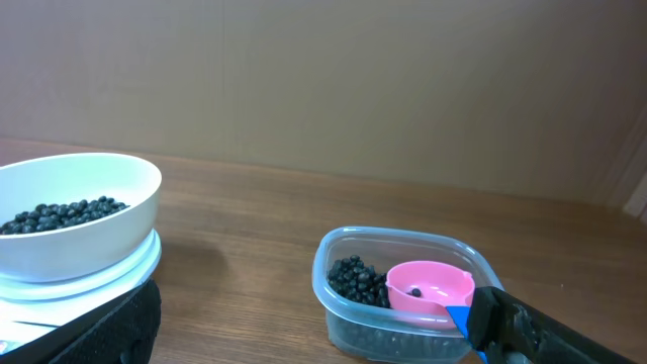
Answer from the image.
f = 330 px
> How far vertically does the white scale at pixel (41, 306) sit from the gripper's forward line, in the gripper's own frame?
down: 5.5 inches
> What left-right shift would put the TCP in line with the white bowl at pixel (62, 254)?
left: 8.0 inches
> Teleop check — nudging the hand 14 inches forward, would it still be short of the pink scoop?
no
